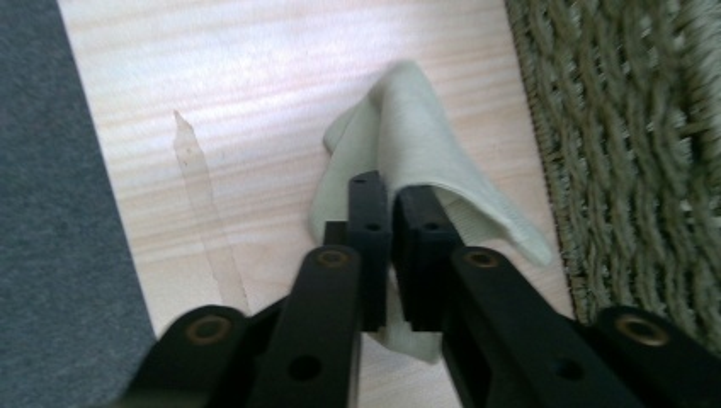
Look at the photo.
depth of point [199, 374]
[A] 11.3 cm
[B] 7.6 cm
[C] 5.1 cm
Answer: C
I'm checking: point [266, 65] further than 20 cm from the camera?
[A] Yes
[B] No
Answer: B
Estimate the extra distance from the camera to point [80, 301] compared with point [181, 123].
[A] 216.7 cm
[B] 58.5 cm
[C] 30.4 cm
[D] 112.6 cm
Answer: B
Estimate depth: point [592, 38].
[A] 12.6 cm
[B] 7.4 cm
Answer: A
